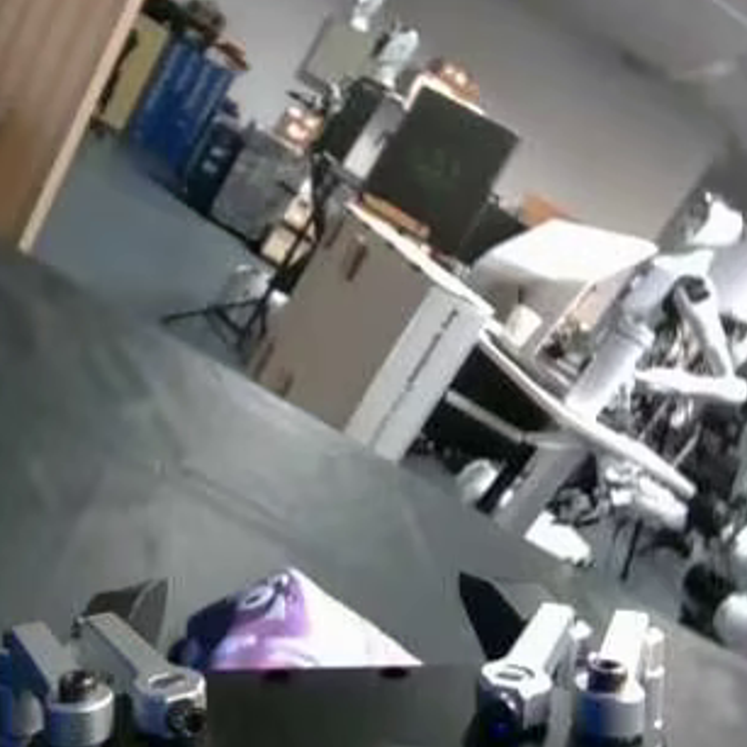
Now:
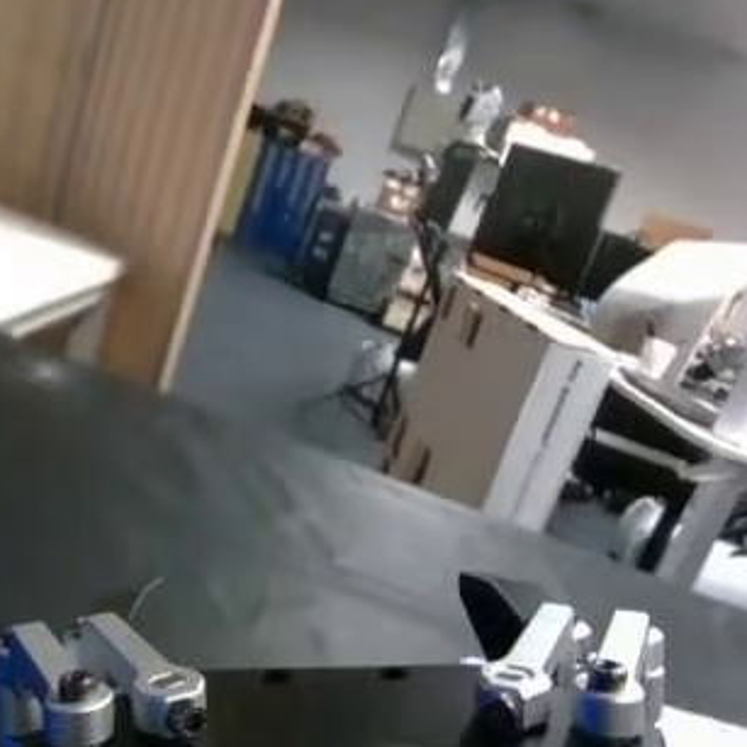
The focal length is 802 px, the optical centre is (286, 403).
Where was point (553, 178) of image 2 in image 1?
[455, 130]
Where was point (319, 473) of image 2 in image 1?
[179, 364]
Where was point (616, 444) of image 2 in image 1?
[464, 406]
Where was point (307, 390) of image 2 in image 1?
[174, 303]
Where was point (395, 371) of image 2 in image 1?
[266, 298]
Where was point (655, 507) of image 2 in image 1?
[490, 470]
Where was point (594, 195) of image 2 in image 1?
[491, 156]
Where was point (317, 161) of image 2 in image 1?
[221, 72]
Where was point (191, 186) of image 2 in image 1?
[81, 35]
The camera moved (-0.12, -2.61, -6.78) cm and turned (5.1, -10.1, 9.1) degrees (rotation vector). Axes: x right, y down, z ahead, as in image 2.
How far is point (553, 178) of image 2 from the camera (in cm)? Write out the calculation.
In image 1: (455, 130)
Lens distortion: small
Corrected for the turn = (455, 130) rotated by (-5.1, 10.1, -9.1) degrees = (560, 161)
Shift in y = 161 − 178 = -17 px
Pixels from centre = 161 − 403 = -242 px
Depth = (focal length × move down − pixels from centre × move ahead) / shift = (802 × (-2.61) − (-242) × (-6.78)) / (-17) = (-2093.22 − 1640.76) / (-17) = -3733.98 / (-17) = 219.6 cm
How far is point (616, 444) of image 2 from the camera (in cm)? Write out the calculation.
In image 1: (464, 406)
Lens distortion: small
Corrected for the turn = (464, 406) rotated by (-5.1, 10.1, -9.1) degrees = (624, 438)
Shift in x = 624 − 616 = 8 px, too small to triangulate
Depth ≈ 384.5 cm
